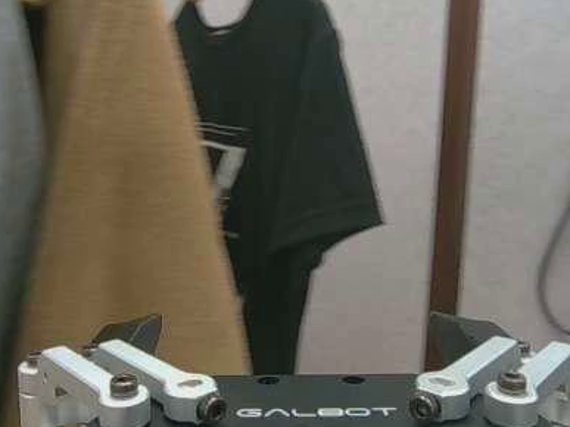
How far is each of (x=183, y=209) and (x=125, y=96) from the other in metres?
0.074

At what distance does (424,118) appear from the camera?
1769mm

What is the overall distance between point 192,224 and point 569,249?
4.893 feet

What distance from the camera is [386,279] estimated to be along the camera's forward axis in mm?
1876

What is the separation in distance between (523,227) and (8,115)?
1579 millimetres

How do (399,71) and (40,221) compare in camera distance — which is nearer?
(40,221)

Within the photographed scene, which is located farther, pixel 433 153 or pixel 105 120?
pixel 433 153

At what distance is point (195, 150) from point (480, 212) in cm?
147.7

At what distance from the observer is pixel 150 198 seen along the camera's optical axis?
34.0 centimetres

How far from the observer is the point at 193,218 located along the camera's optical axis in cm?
35.3

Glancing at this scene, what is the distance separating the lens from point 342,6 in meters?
1.851

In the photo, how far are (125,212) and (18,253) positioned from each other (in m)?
0.062

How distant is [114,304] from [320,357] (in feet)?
5.757

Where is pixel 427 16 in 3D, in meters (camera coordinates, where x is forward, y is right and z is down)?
(1.739, 0.429, -0.591)

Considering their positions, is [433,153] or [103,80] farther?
[433,153]

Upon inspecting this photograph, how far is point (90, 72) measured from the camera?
32.7cm

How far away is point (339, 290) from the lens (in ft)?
6.447

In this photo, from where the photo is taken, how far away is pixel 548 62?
1580 mm

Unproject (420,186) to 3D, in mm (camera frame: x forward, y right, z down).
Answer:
(1792, 414, -84)

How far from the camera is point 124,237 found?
0.338 meters

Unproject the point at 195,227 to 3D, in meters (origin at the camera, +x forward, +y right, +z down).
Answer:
(0.353, -0.055, 0.008)
